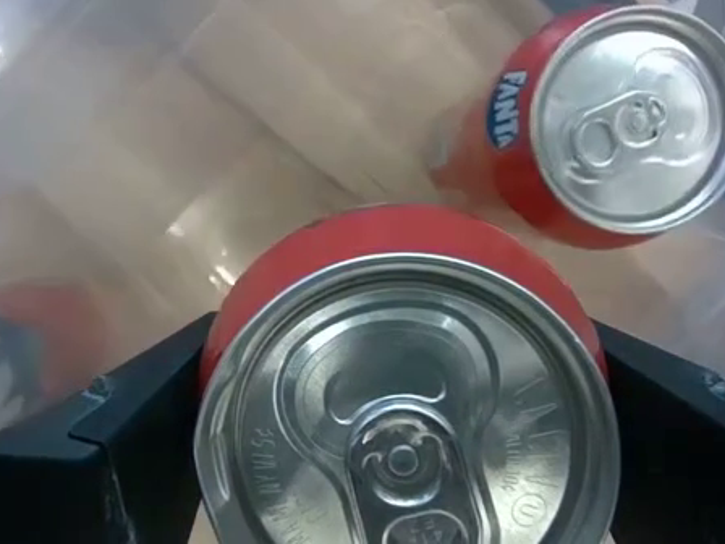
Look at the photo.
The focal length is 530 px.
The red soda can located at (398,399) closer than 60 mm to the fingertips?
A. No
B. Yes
B

